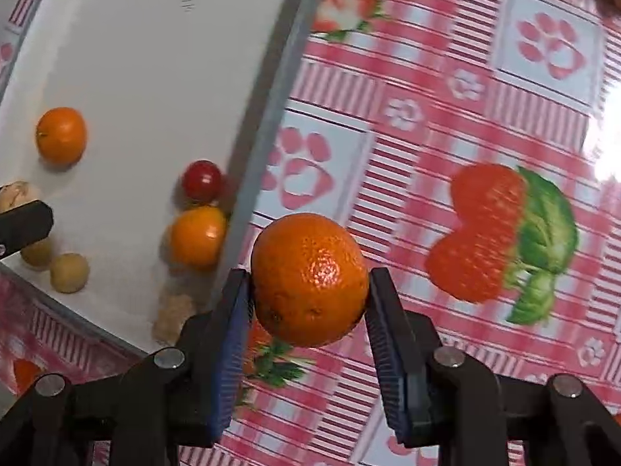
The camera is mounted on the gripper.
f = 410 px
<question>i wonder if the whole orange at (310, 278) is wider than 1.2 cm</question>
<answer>Yep.</answer>
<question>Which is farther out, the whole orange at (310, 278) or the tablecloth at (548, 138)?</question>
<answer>It's the tablecloth.</answer>
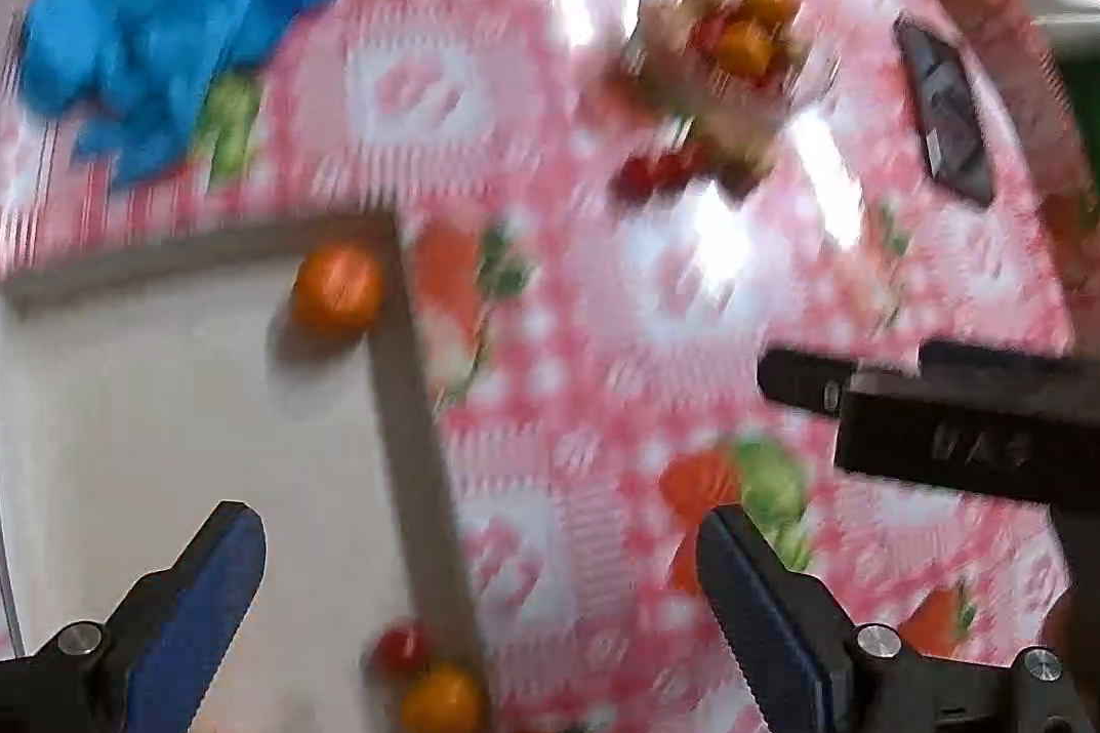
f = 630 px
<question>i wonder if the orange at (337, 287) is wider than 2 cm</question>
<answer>Yep.</answer>
